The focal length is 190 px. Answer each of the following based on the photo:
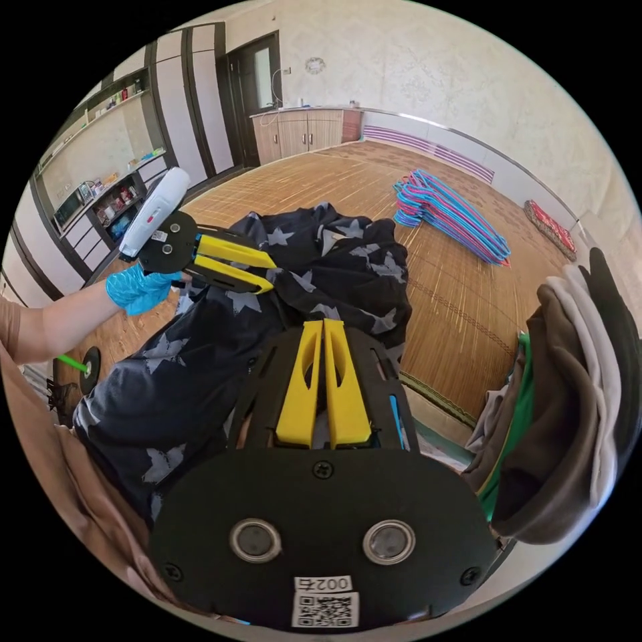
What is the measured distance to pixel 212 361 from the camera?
247 mm

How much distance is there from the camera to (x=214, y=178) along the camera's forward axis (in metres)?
2.108

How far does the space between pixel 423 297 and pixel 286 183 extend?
685 millimetres

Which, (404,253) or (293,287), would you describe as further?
(404,253)

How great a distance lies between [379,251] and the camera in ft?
1.235

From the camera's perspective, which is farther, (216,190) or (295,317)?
(216,190)

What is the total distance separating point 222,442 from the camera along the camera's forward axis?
0.655ft

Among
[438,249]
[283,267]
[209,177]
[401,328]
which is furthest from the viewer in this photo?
[209,177]

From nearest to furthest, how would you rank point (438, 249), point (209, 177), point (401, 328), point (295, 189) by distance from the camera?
point (401, 328) < point (438, 249) < point (295, 189) < point (209, 177)

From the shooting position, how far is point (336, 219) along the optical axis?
44.7 centimetres

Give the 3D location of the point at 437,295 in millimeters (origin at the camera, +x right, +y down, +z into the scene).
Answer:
(237, -63, 349)

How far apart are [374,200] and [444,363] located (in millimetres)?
556

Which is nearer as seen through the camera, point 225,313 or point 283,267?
point 225,313

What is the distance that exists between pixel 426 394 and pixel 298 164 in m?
1.155

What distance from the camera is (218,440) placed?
200 millimetres

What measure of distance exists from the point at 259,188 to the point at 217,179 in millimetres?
2758

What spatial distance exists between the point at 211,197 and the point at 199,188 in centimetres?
251.5

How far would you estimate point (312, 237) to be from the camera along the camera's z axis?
0.402 m

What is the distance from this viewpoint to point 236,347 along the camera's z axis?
27.1 centimetres

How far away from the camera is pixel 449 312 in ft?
1.081

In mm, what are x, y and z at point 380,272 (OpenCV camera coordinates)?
(110, -102, 344)

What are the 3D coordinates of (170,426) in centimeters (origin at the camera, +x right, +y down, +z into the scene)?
(-21.2, 13.9, 18.4)

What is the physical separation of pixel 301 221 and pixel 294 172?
52.7 cm
